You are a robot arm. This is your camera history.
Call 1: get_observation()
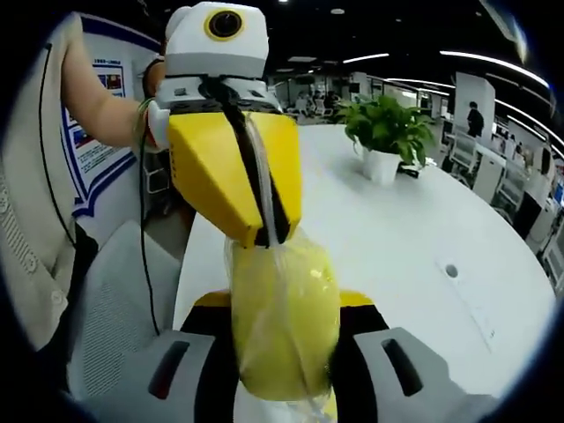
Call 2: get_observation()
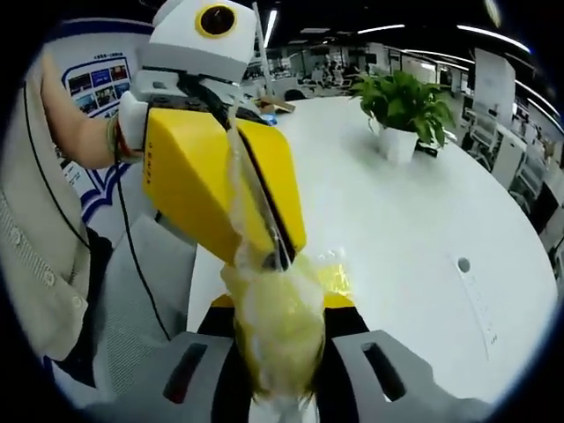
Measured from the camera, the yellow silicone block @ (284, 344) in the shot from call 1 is 5.2 centimetres away.
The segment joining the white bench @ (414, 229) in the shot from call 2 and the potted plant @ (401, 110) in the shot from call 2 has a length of 32.5 centimetres.
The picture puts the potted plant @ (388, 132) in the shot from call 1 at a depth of 48.0 centimetres.
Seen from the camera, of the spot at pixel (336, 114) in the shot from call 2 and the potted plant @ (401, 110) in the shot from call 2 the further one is the spot at pixel (336, 114) in the shot from call 2.
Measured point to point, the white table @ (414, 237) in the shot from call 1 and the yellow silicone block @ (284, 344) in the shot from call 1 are 48.4 centimetres apart.
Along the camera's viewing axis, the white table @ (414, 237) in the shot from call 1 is 39.4 centimetres out.
